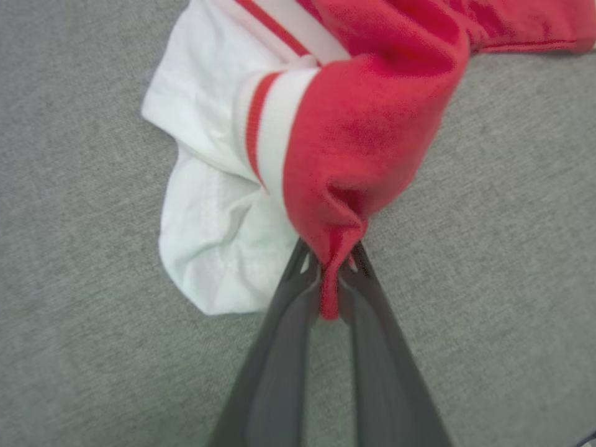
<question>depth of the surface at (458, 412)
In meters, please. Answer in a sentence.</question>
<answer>Looking through the camera, the surface at (458, 412) is about 0.100 meters away.</answer>
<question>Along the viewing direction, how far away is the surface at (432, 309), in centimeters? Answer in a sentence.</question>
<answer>The surface at (432, 309) is at a depth of 10.2 centimeters.</answer>
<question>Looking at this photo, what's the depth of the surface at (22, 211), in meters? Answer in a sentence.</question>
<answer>The camera sees the surface at (22, 211) at a depth of 0.111 meters.</answer>
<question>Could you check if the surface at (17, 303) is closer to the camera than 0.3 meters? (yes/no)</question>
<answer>Yes.</answer>
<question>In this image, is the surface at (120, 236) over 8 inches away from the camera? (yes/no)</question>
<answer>No.</answer>
